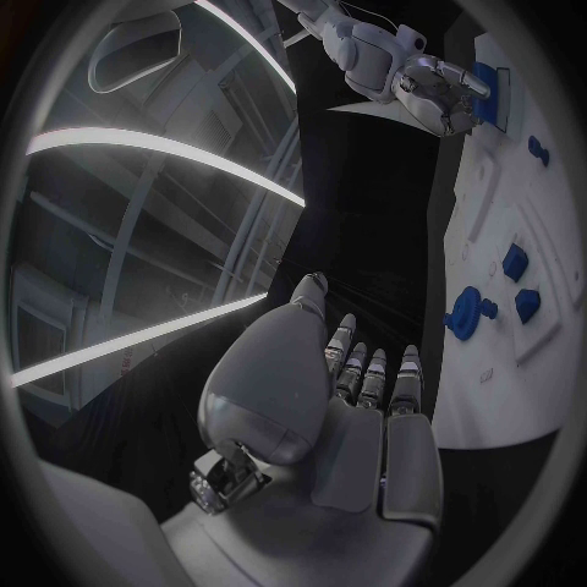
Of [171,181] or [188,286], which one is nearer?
[171,181]

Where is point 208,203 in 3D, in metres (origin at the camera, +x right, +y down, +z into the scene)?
(-1.259, -1.064, 2.074)

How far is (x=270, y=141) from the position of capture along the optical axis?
2.59m

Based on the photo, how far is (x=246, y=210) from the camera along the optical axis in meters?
2.60

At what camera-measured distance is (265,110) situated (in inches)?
89.48

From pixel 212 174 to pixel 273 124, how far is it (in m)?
1.50

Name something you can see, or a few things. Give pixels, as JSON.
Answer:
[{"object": "board", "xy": [538, 208]}]

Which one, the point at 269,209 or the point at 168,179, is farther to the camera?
the point at 269,209

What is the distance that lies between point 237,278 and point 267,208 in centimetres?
104.7

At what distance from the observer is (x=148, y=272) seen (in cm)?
167.0

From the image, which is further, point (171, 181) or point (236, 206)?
point (236, 206)

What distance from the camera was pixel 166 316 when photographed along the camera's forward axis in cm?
200.2

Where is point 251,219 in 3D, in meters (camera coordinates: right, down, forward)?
(-0.709, -0.977, 2.511)

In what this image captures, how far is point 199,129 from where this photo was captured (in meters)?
1.63

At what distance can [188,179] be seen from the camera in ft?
5.75

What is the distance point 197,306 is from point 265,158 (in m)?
2.35

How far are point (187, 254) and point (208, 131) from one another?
1.48 m

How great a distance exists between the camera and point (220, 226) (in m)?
2.32
